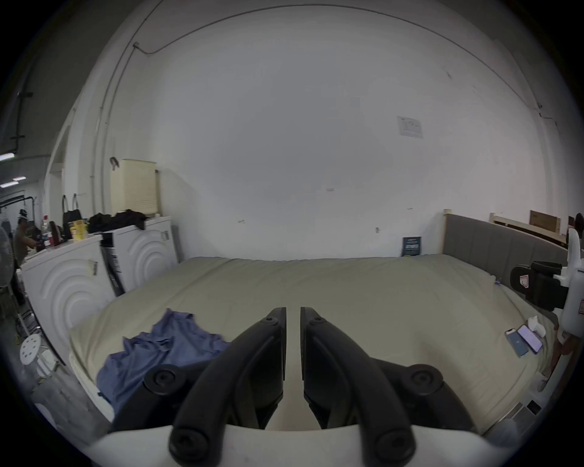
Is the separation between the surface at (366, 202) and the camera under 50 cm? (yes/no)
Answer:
no
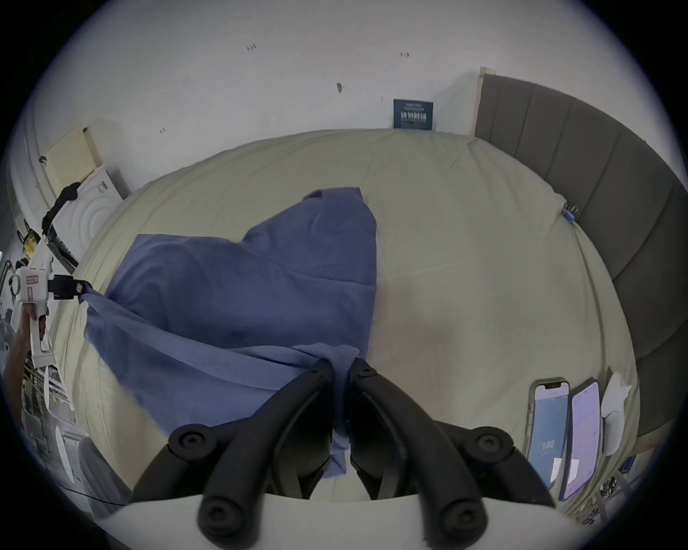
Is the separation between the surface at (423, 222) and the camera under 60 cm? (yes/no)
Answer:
yes
